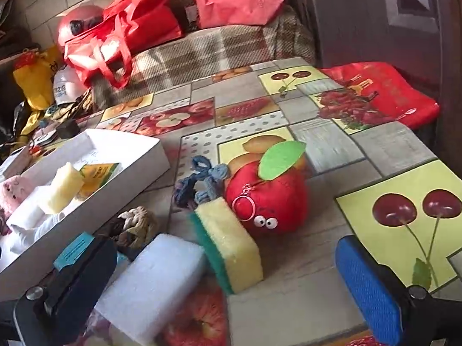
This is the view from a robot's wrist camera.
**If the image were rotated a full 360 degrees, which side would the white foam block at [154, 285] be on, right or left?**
left

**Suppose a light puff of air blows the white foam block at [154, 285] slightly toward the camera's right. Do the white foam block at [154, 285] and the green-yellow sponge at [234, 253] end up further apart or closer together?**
closer together

